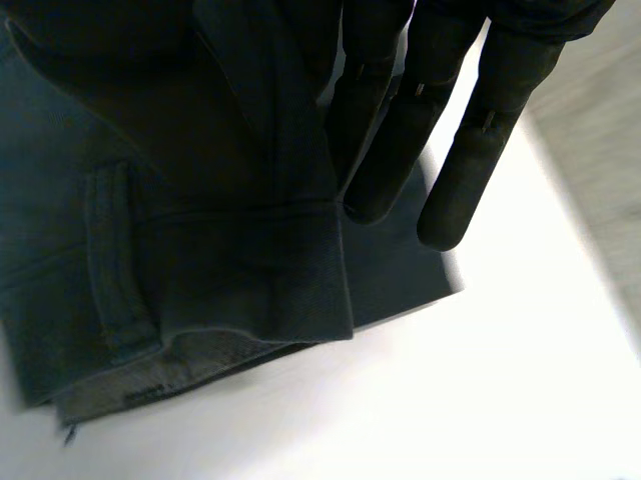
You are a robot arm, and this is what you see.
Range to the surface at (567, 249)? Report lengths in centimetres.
~48 cm.
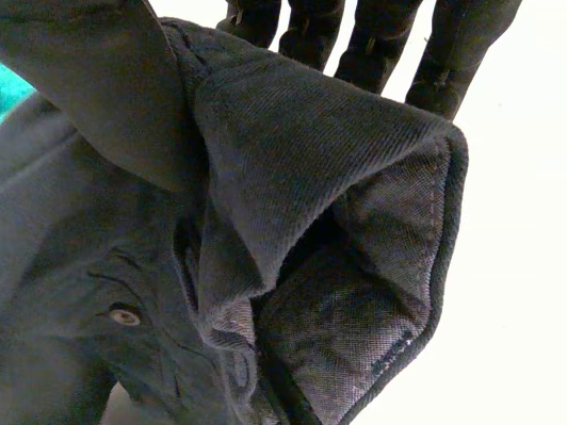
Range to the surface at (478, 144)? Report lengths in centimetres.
~65 cm.
